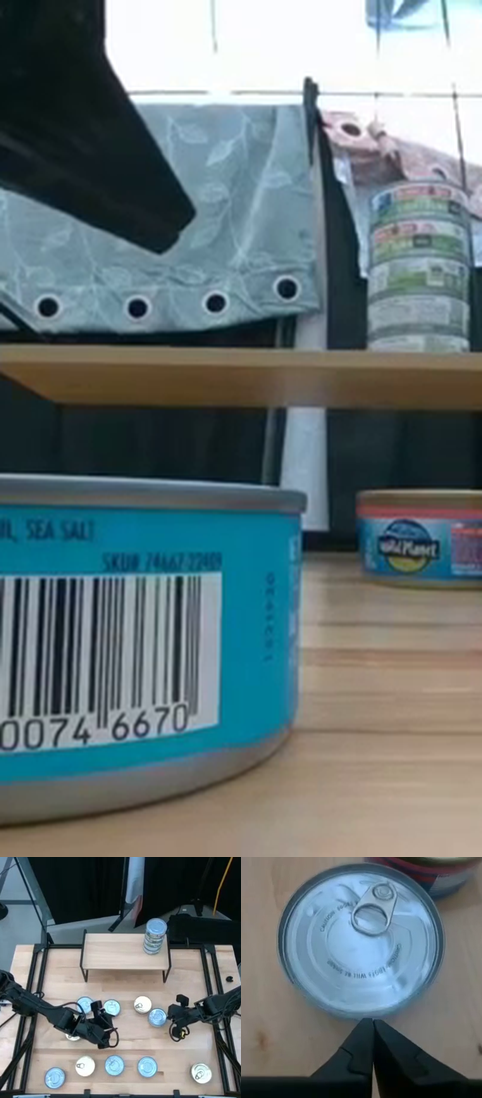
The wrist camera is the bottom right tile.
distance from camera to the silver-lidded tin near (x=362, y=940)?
0.123 m
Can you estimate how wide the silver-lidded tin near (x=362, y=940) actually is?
0.084 m
